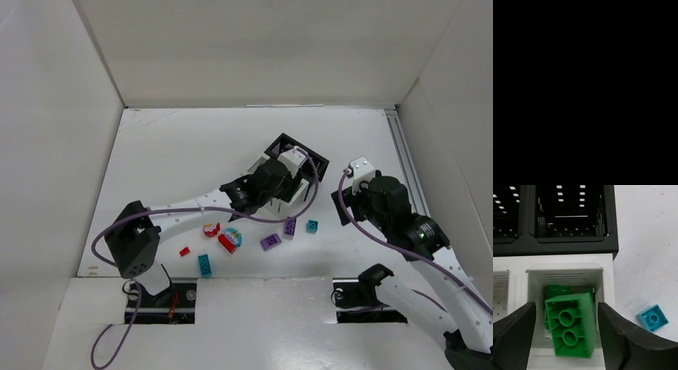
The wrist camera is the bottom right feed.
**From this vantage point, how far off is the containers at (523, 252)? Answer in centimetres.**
19.1 centimetres

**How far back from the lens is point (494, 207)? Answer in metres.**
0.266 metres

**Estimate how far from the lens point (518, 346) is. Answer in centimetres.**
10.2 centimetres

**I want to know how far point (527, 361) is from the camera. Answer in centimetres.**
12.2 centimetres

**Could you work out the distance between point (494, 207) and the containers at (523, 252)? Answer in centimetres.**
12.5 centimetres

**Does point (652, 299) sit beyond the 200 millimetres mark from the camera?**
yes

